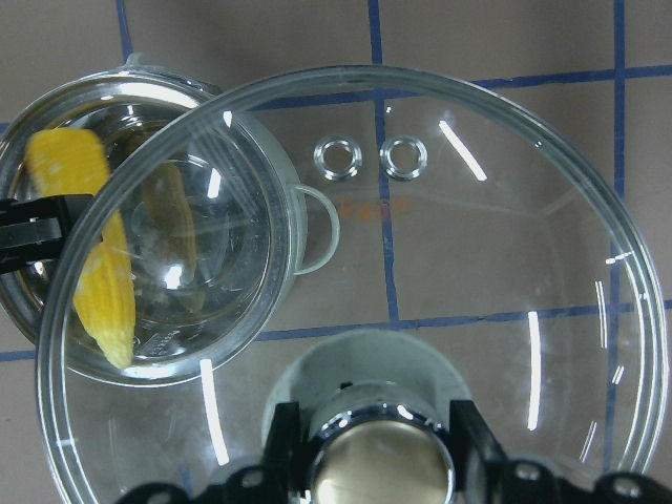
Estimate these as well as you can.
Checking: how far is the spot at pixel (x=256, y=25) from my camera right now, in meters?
0.467 meters.
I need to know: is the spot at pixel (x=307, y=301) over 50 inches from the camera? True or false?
False.
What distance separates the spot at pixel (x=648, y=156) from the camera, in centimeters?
48.7 centimeters.
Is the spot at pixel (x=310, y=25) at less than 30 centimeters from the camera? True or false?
False.
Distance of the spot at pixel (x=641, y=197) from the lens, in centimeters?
49.4 centimeters.
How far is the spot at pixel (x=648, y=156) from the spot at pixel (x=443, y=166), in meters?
0.207 meters.
